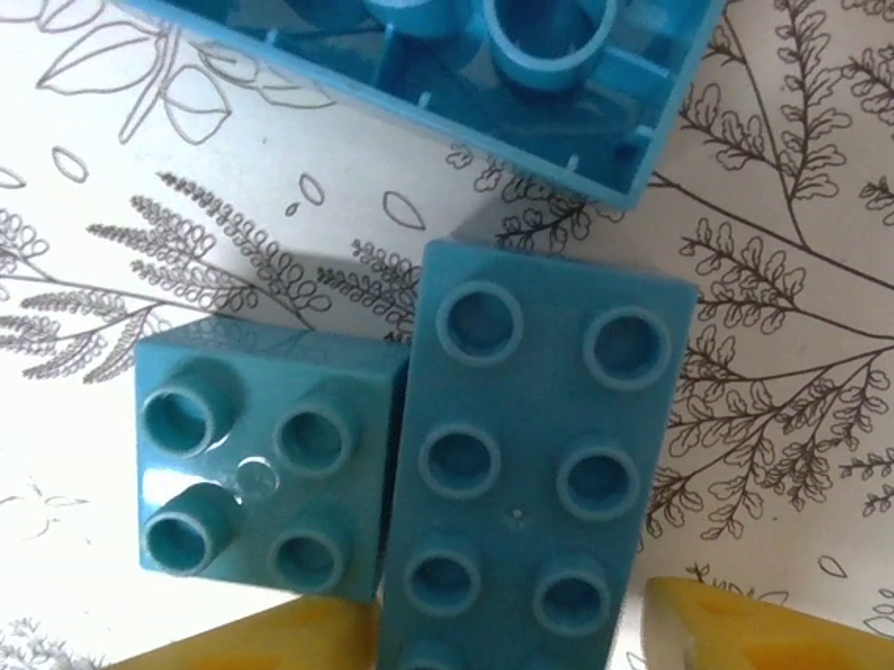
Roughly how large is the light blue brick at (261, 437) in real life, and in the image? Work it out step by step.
Physical span ≈ 3.4 cm
Edges: (242, 583), (277, 327)
Span in pixels = √((277 - 242)² + (583 - 327)²) = 258 px
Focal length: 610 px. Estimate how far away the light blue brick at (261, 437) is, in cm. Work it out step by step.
Distance = focal length × physical span / span in pixels = 610 × 3.4 / 258 = 8.0 cm
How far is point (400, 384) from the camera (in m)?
0.077
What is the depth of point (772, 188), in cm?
8.4
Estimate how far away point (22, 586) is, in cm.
10.3
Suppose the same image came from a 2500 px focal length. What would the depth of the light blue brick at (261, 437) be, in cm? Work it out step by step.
Distance = focal length × physical span / span in pixels = 2500 × 3.4 / 258 = 32.9 cm
